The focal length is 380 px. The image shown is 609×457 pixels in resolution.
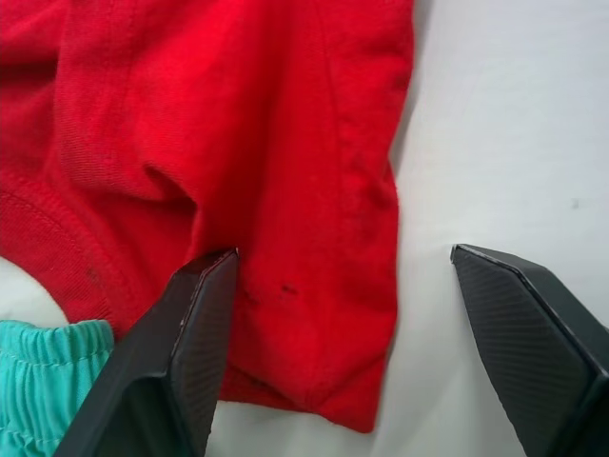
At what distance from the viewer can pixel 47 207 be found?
10.7cm

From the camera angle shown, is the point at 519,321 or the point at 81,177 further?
the point at 81,177

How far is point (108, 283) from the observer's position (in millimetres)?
102

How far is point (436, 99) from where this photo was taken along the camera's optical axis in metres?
0.100

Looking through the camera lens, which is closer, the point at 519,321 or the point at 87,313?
the point at 519,321

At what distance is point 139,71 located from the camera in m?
0.094

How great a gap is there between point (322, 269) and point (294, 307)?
0.040 feet

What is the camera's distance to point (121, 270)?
0.334ft

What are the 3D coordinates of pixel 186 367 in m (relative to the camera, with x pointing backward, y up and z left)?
(-0.061, -0.023, 0.019)

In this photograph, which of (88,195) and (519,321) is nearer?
(519,321)

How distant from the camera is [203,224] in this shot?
8.9 cm

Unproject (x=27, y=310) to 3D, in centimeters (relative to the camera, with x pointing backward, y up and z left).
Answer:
(-12.5, -2.8, 9.4)

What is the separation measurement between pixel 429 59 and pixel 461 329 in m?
0.072

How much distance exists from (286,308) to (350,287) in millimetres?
17

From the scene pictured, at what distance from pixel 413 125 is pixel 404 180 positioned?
0.015 metres

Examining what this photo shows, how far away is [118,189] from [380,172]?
67mm

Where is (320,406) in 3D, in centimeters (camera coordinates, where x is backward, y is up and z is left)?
(-9.3, -4.5, -0.4)

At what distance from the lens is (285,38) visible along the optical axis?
9.4cm

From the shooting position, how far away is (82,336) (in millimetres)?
96

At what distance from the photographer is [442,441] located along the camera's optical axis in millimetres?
92

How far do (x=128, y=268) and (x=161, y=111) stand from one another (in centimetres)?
4.3
